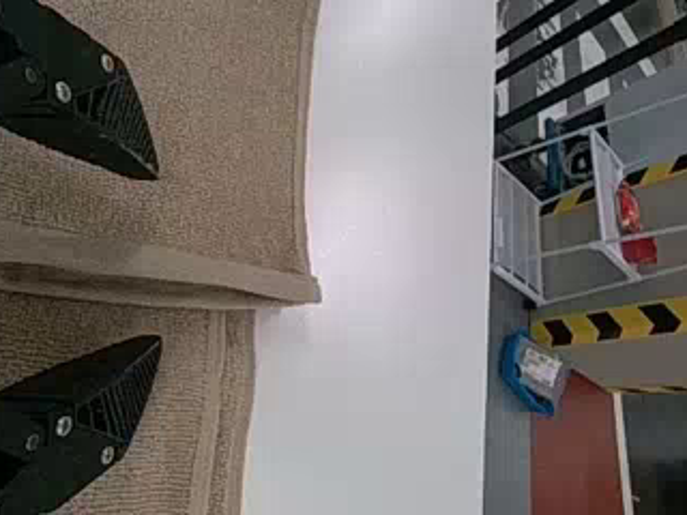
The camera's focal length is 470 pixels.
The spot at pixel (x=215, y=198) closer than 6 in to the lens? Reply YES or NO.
NO
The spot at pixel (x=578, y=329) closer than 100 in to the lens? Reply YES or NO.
YES
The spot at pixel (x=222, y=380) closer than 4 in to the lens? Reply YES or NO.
NO
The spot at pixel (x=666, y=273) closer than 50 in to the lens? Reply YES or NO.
NO
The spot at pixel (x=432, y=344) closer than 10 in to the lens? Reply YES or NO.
NO
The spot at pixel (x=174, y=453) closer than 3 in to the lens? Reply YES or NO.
NO
